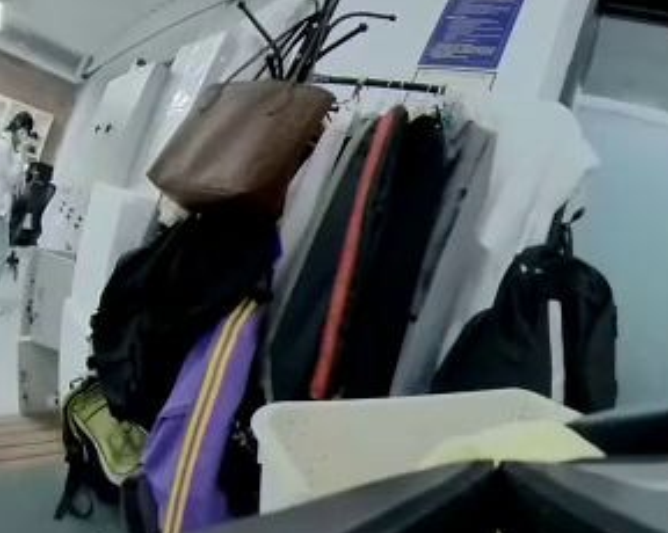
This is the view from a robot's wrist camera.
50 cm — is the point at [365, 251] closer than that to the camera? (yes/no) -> No.
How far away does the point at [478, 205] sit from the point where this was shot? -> Approximately 63.3 cm.
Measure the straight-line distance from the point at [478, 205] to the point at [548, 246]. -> Around 16.4 cm, point to point.
